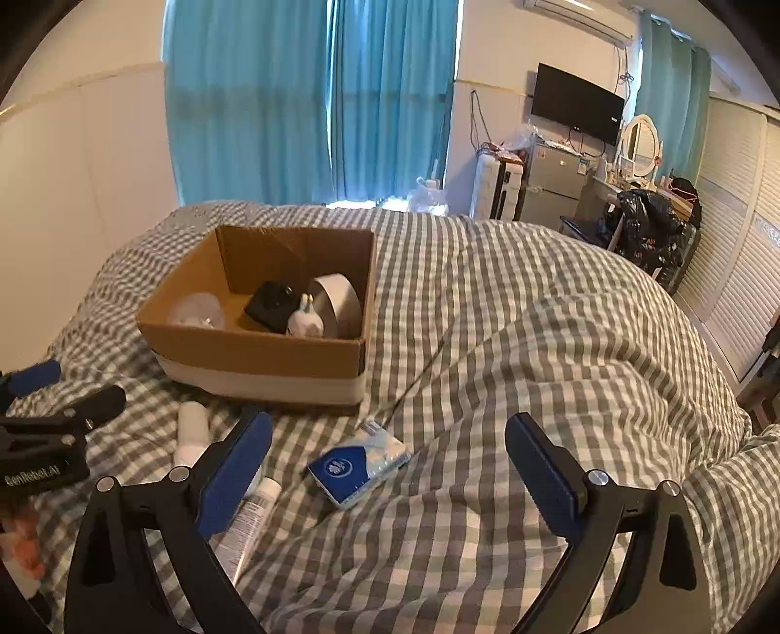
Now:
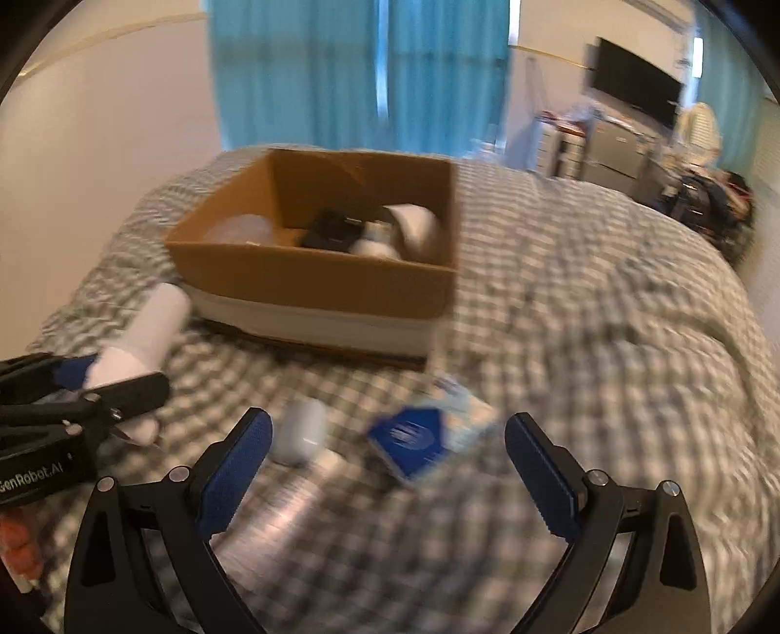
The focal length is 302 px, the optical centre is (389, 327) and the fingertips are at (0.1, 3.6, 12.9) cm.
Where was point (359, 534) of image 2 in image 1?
[307, 546]
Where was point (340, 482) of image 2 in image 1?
[291, 506]
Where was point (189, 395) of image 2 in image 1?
[163, 444]
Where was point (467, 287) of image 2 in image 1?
[391, 340]
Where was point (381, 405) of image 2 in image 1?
[319, 445]
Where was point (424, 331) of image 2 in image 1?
[348, 387]
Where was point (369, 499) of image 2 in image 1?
[314, 519]
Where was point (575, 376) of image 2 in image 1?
[475, 413]
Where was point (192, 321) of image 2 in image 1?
[163, 383]
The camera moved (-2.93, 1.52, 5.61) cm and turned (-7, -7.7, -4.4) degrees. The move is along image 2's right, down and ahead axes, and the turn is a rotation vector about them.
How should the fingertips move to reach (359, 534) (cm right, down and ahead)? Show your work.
In image 1: (307, 546)
Lens distortion: too large to triangulate
Estimated depth ≈ 14.6 cm
Right of the camera ≈ -1.8 cm
Down from the camera ≈ 12.2 cm
From the fingertips = (right, down, depth) − fingertips = (-1.8, 12.2, 14.6) − (0.1, 3.6, 12.9) = (-1.9, 8.6, 1.7) cm
Between the fingers? no
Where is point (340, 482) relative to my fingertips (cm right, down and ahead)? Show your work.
In image 1: (291, 506)
Lens distortion: too large to triangulate
Estimated depth ≈ 18.0 cm
Right of the camera ≈ -3.3 cm
Down from the camera ≈ 10.3 cm
From the fingertips = (right, down, depth) − fingertips = (-3.3, 10.3, 18.0) − (0.1, 3.6, 12.9) = (-3.4, 6.7, 5.1) cm
Between the fingers? no
